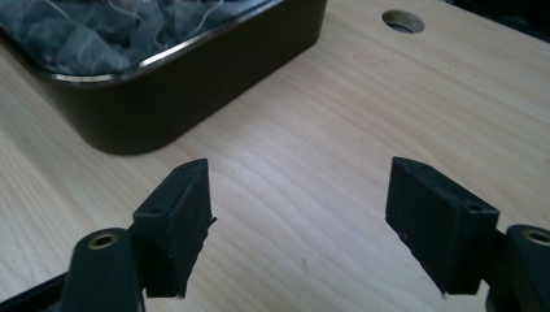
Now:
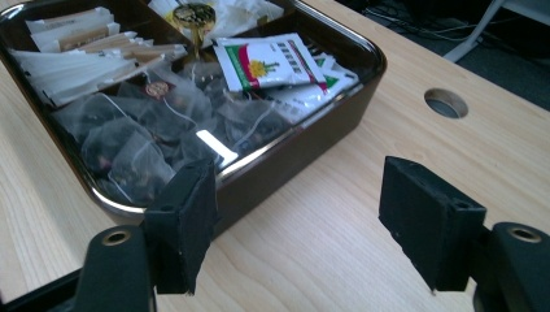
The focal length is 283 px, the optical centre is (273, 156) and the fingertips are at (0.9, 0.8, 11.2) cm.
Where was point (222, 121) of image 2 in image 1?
[170, 18]
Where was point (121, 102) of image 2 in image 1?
[63, 5]
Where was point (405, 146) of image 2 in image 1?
[363, 57]
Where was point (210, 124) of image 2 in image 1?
[158, 21]
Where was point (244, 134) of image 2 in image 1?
[192, 28]
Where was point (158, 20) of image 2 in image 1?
out of view
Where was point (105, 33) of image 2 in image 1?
out of view
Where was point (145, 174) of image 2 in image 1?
[92, 62]
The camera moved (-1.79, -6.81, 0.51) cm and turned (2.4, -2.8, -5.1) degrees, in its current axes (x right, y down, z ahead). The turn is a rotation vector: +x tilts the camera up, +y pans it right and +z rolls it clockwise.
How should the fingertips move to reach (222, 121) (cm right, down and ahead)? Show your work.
Same point in image 1: (170, 18)
Lens distortion: small
Corrected for the turn = (170, 18) rotated by (-2.4, 2.8, 5.1) degrees = (199, 27)
Parallax in y = 27 - 121 = -94 px
Pixels from centre = 27 - 156 = -129 px
Depth = (focal length * move down - pixels from centre * move ahead) / parallax = (283 * (-6.81) - (-129) * 0.51) / (-94) = (-1927.23 - (-65.79)) / (-94) = -1861.44 / (-94) = 19.8 cm
Right of the camera = (x - centre x) * depth / focal length = (222 - 273) * 19.8 / 283 = -3.6 cm
Down from the camera = (y - centre y) * depth / focal length = (121 - 156) * 19.8 / 283 = -2.4 cm
From the fingertips = (right, down, depth) - fingertips = (-3.6, -2.4, 19.8) - (0.9, 0.8, 11.2) = (-4.5, -3.2, 8.6) cm
If I closed now, would that point be between the fingertips? no
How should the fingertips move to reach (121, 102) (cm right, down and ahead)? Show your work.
Same point in image 1: (63, 5)
Lens distortion: small
Corrected for the turn = (63, 5) rotated by (-2.4, 2.8, 5.1) degrees = (101, 8)
Parallax in y = 8 - 102 = -94 px
Pixels from centre = 8 - 156 = -148 px
Depth = (focal length * move down - pixels from centre * move ahead) / parallax = (283 * (-6.81) - (-148) * 0.51) / (-94) = (-1927.23 - (-75.48)) / (-94) = -1851.75 / (-94) = 19.7 cm
Right of the camera: about -10.7 cm
Down from the camera: about -3.9 cm
From the fingertips = (right, down, depth) - fingertips = (-10.7, -3.9, 19.7) - (0.9, 0.8, 11.2) = (-11.6, -4.7, 8.5) cm
If I closed now, would that point be between the fingertips? no
